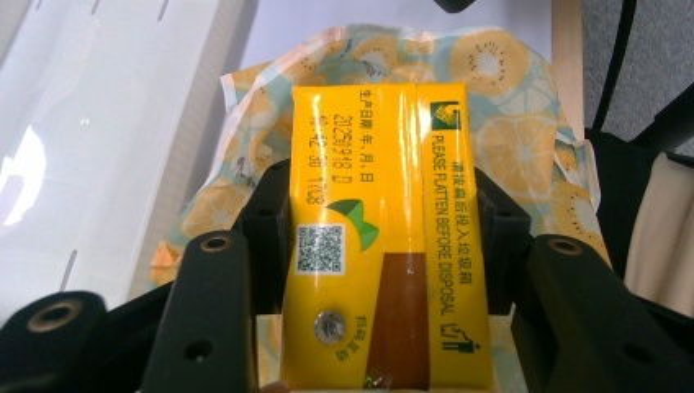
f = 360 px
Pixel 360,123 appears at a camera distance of 9.6 centimeters.
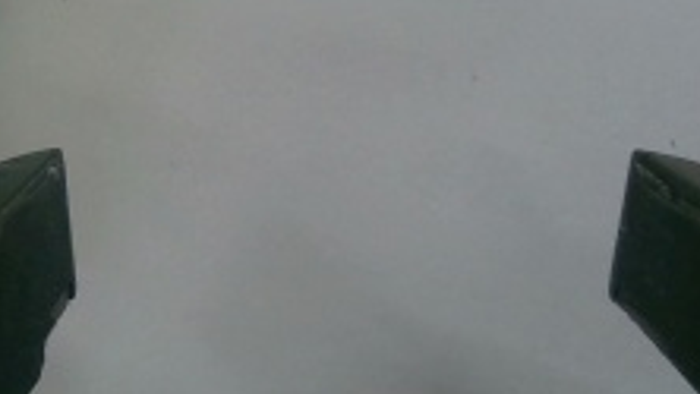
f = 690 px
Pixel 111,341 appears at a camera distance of 12.5 centimeters.
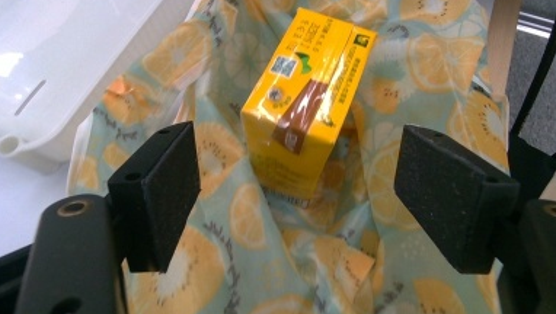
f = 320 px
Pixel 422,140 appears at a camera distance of 9.3 centimeters.
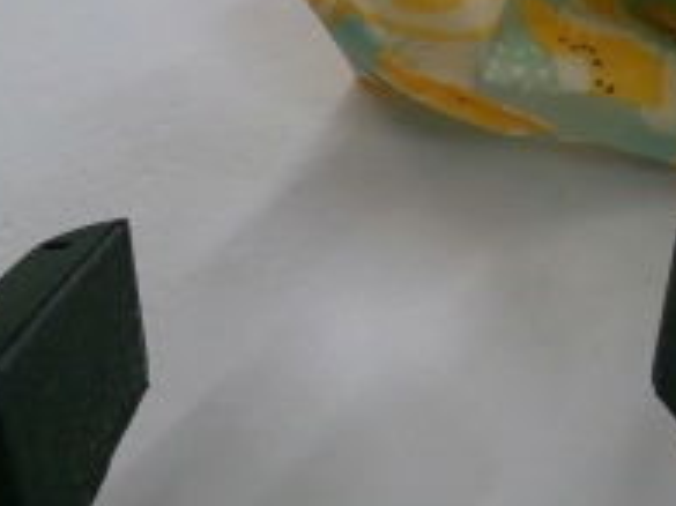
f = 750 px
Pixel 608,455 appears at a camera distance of 12.2 centimeters.
